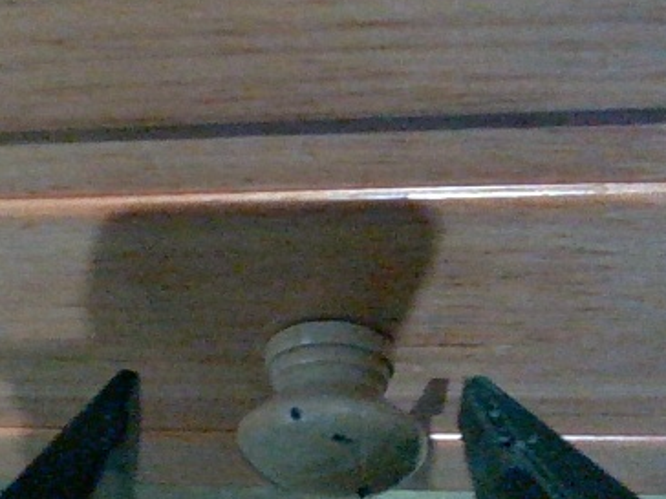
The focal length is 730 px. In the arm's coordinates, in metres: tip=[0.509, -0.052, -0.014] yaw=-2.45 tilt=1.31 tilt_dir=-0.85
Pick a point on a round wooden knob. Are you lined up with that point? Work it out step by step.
Round wooden knob: pixel (333, 417)
Spot straight below the gripper: (295, 401)
Gap right in the picture ≈ 0.005 m
Gap up in the picture ≈ -0.008 m
Picture right, in the arm's axes = (cos(yaw), sin(yaw)) = (cos(-2.45), sin(-2.45)) = (-0.770, -0.638)
Picture up, in the arm's axes = (-sin(yaw), cos(yaw)) = (0.638, -0.770)
Move = gap right × picture right + gap up × picture up = 0.005 × (-0.770, -0.638) + (-0.008) × (0.638, -0.770) = (-0.009, 0.003) m
Goal = tip + move = (0.509, -0.052) + (-0.009, 0.003) = (0.500, -0.049) m
Length of the move = √((-0.009)² + 0.003²) = 0.009 m
Lined up (within 0.02 m)? 0.009 < 0.02, so yes
